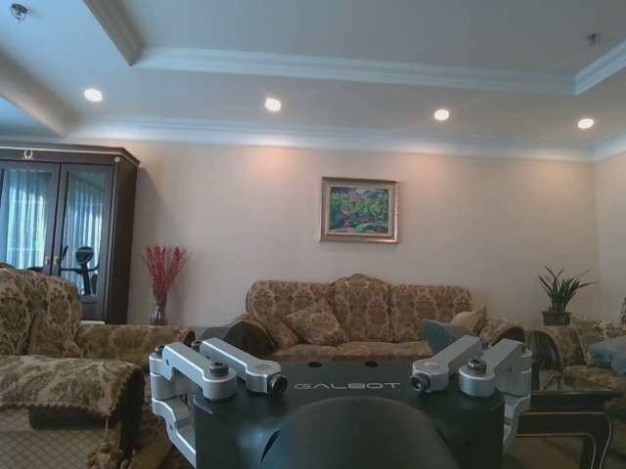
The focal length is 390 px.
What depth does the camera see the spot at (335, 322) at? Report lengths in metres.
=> 3.123 m.
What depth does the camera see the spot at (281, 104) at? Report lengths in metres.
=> 3.210 m.
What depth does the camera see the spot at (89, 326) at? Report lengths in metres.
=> 2.076 m.
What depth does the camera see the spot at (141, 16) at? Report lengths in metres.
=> 2.306 m.
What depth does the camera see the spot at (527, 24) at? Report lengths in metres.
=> 2.310 m.
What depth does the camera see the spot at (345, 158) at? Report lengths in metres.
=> 3.700 m.
